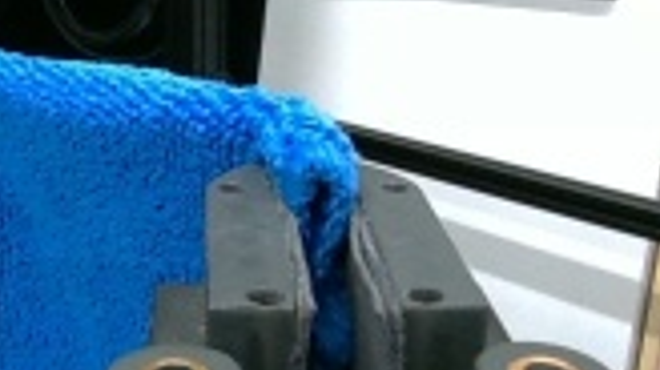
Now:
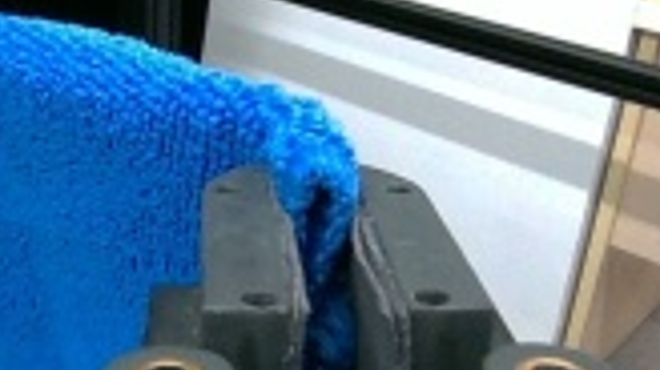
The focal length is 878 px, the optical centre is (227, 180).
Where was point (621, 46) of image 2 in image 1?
[652, 184]
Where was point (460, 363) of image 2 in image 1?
on the gripper
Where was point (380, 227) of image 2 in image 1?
on the gripper
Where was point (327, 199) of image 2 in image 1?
on the gripper
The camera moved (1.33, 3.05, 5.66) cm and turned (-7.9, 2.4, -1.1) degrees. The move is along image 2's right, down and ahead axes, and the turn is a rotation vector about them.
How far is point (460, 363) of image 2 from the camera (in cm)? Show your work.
Same point in image 1: it moves with the camera, so can't triangulate
Depth by eye ≈ 7.8 cm
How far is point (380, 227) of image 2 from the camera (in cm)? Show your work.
Same point in image 1: it moves with the camera, so can't triangulate
Depth by eye ≈ 9.4 cm
